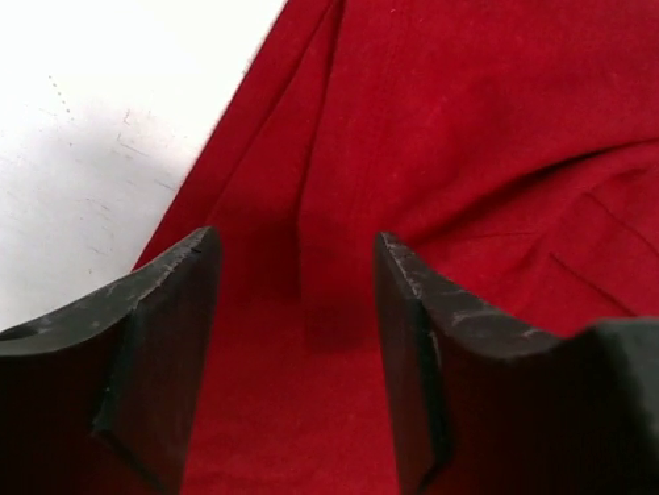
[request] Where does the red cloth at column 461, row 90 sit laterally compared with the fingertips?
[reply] Right 5.9 centimetres
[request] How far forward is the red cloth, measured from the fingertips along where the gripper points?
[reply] 6.4 centimetres
